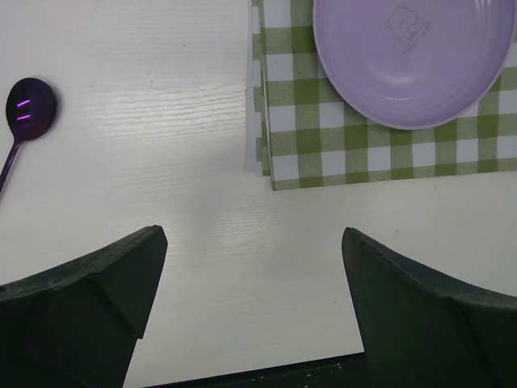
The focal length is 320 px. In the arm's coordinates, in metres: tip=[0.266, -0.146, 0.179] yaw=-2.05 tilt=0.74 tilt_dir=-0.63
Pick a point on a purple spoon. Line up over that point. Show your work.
Purple spoon: pixel (31, 108)
Spot straight below the gripper: (237, 187)
Gap right in the picture ~ -0.172 m
Gap up in the picture ~ 0.072 m
Picture right, in the arm's axes = (cos(yaw), sin(yaw)) = (cos(-2.05), sin(-2.05)) = (-0.461, -0.887)
Picture up, in the arm's axes = (-sin(yaw), cos(yaw)) = (0.887, -0.461)
Move = gap right * picture right + gap up * picture up = -0.172 * (-0.461, -0.887) + 0.072 * (0.887, -0.461) = (0.143, 0.119) m
Goal = tip + move = (0.266, -0.146) + (0.143, 0.119) = (0.409, -0.027) m
Distance to move = sqrt(0.143**2 + 0.119**2) = 0.186 m
Lined up to begin with (within 0.02 m)? 0.186 >= 0.02, so no
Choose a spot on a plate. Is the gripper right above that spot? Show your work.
Plate: pixel (412, 64)
Spot straight below the gripper: (237, 187)
Gap right in the picture ~ 0.176 m
Gap up in the picture ~ 0.122 m
Picture right, in the arm's axes = (cos(yaw), sin(yaw)) = (cos(-2.05), sin(-2.05)) = (-0.461, -0.887)
Picture up, in the arm's axes = (-sin(yaw), cos(yaw)) = (0.887, -0.461)
Move = gap right * picture right + gap up * picture up = 0.176 * (-0.461, -0.887) + 0.122 * (0.887, -0.461) = (0.027, -0.212) m
Goal = tip + move = (0.266, -0.146) + (0.027, -0.212) = (0.293, -0.358) m
Distance to move = sqrt(0.027**2 + (-0.212)**2) = 0.214 m
Lined up (within 0.02 m)? 0.214 >= 0.02, so no
